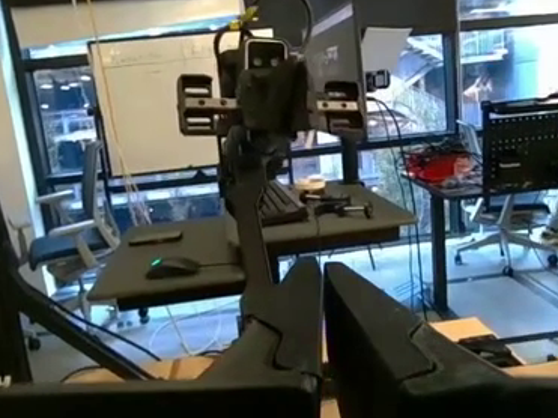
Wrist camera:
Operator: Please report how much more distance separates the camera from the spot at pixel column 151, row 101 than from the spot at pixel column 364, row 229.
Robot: Roughly 2.09 meters.
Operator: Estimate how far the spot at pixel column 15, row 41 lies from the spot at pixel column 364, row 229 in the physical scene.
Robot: Somewhere around 3.27 meters.
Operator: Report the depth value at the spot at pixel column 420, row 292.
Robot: About 2.95 meters from the camera.
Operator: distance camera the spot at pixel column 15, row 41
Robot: The spot at pixel column 15, row 41 sits about 3.38 meters away.
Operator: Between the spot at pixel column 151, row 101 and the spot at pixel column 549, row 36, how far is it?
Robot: Roughly 2.89 meters.
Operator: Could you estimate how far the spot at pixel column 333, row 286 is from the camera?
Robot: The depth is 0.09 meters.
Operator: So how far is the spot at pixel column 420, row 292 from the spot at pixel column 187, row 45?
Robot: Estimated: 2.15 meters.
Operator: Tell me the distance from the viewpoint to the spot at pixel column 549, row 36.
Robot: That's 3.48 meters.
